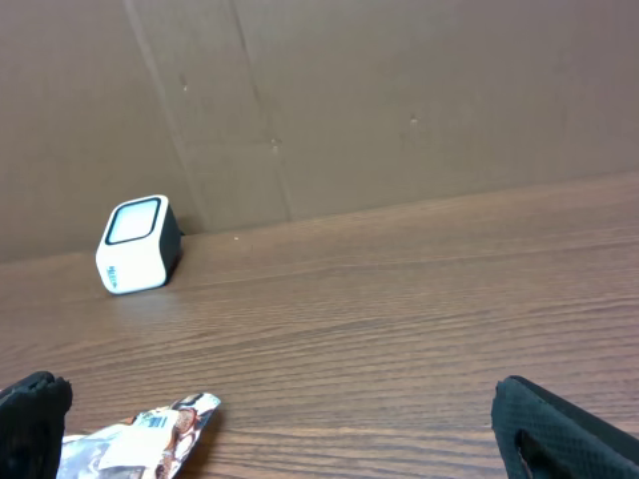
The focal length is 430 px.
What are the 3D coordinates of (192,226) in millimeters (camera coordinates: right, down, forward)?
(-210, -21, 699)

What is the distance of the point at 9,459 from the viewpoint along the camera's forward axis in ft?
0.246

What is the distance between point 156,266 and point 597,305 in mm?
469

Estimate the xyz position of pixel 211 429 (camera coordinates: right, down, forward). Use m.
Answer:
(-0.084, 0.146, 0.328)

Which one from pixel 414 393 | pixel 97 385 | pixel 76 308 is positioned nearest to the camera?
pixel 414 393

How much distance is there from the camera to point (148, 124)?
0.623m

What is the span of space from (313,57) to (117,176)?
0.367 metres

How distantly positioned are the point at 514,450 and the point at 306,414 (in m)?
0.255

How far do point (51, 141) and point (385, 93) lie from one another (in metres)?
0.528

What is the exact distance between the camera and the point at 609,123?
1.770 feet

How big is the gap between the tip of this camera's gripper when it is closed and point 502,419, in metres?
0.046

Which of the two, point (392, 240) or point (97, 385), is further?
point (392, 240)

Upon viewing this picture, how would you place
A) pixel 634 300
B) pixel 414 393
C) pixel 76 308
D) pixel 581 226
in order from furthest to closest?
pixel 76 308 > pixel 581 226 > pixel 634 300 > pixel 414 393

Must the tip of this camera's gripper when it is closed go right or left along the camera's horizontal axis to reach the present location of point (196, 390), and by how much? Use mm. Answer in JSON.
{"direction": "left", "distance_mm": 100}

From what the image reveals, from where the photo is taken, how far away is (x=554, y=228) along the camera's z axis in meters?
0.483

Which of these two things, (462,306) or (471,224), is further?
(471,224)

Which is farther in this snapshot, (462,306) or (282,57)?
(282,57)

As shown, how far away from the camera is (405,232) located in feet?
1.794

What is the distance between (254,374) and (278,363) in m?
0.023

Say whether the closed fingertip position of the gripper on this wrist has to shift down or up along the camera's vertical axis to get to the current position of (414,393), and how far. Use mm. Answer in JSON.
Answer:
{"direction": "down", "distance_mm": 78}

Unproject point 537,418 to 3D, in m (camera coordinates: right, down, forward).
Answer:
(0.040, 0.033, 0.082)

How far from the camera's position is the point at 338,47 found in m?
0.536

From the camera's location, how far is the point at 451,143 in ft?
1.890

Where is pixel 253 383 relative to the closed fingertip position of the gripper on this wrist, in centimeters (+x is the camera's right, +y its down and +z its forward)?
(-4.9, 8.8, 26.8)

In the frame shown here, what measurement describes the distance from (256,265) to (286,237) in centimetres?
7.5

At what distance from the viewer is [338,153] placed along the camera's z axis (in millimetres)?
604

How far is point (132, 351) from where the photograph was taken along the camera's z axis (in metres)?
0.438
